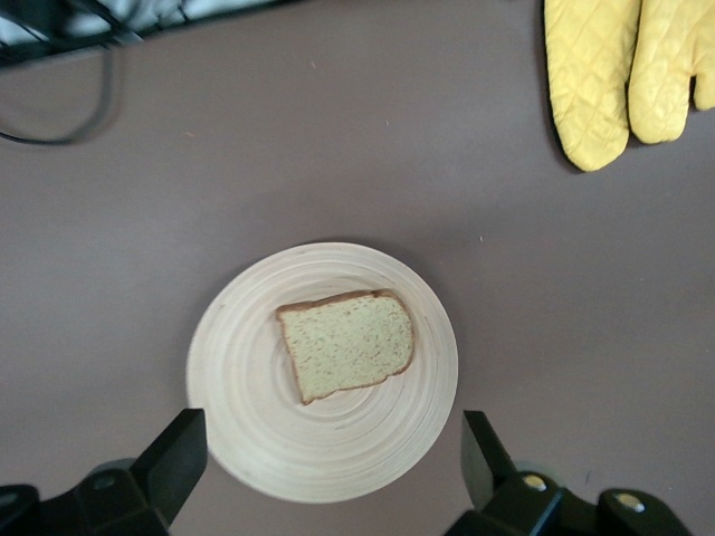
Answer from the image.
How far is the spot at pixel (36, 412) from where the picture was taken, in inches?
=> approximately 18.4 inches
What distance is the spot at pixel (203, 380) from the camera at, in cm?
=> approximately 47.7 centimetres
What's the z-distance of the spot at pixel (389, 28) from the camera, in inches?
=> approximately 19.2 inches
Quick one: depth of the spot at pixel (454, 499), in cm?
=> approximately 57.4 centimetres
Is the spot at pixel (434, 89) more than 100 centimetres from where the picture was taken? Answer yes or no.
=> no
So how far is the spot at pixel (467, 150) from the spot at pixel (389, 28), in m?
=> approximately 0.164 metres
